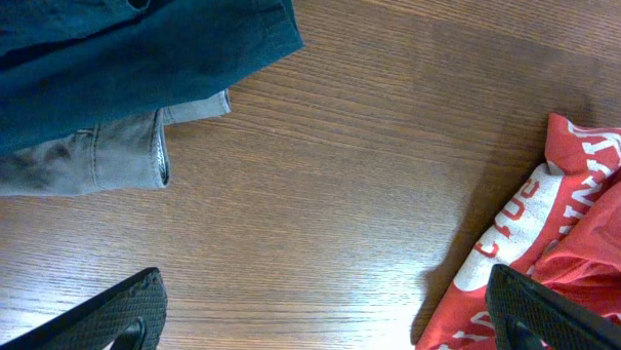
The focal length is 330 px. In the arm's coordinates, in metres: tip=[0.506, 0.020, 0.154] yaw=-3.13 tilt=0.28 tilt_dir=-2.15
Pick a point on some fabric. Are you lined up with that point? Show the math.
Fabric: pixel (110, 156)
Where the gripper would land: (293, 163)
Offset right in the image ≈ -0.106 m
Offset up in the image ≈ 0.017 m
Image right, in the arm's axes = (cos(yaw), sin(yaw)) = (cos(-3.13), sin(-3.13)) = (-1.000, -0.012)
Image up, in the arm's axes = (-sin(yaw), cos(yaw)) = (0.012, -1.000)
Move = offset right × image right + offset up × image up = -0.106 × (-1.000, -0.012) + 0.017 × (0.012, -1.000) = (0.106, -0.016) m
New position = tip + move = (0.506, 0.020) + (0.106, -0.016) = (0.612, 0.004) m
Length of the move = √(0.106² + (-0.016)²) = 0.107 m
Lined up (within 0.02 m)? 0.107 ≥ 0.02, so no
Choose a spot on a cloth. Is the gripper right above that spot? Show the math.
Cloth: pixel (570, 233)
Where the gripper would land: (293, 163)
Offset right in the image ≈ 0.206 m
Offset up in the image ≈ -0.049 m
Image right, in the arm's axes = (cos(yaw), sin(yaw)) = (cos(-3.13), sin(-3.13)) = (-1.000, -0.012)
Image up, in the arm's axes = (-sin(yaw), cos(yaw)) = (0.012, -1.000)
Move = offset right × image right + offset up × image up = 0.206 × (-1.000, -0.012) + (-0.049) × (0.012, -1.000) = (-0.207, 0.047) m
New position = tip + move = (0.506, 0.020) + (-0.207, 0.047) = (0.299, 0.067) m
Length of the move = √((-0.207)² + 0.047²) = 0.212 m
Lined up (within 0.02 m)? 0.212 ≥ 0.02, so no
